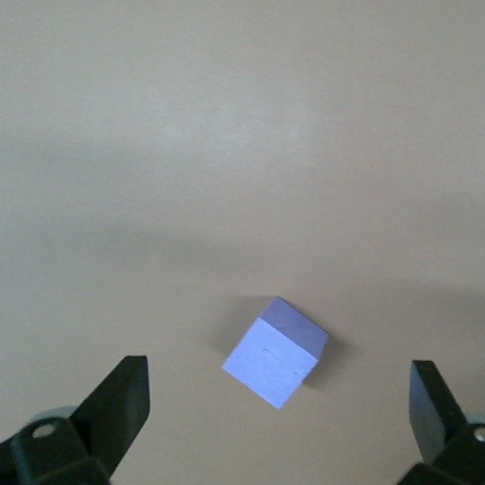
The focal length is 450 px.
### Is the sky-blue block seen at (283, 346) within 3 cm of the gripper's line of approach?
No.

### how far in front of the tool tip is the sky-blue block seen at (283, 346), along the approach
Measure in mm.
Around 201 mm.

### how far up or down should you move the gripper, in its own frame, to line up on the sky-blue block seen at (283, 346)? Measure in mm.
Down by 66 mm.

